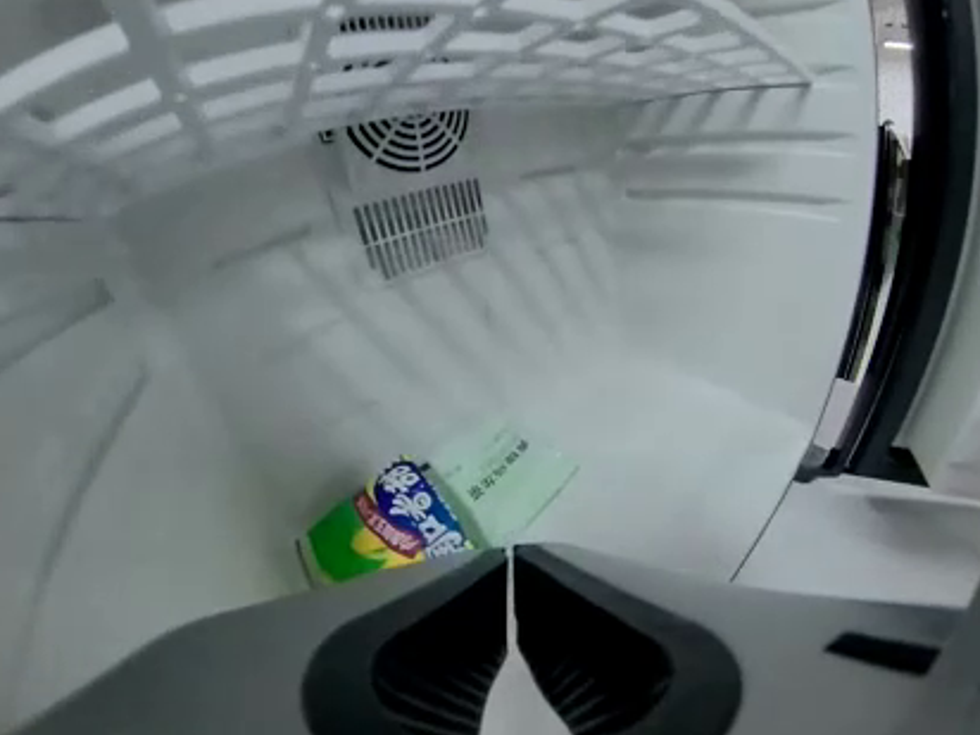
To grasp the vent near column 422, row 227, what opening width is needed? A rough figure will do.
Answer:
About 43 millimetres.
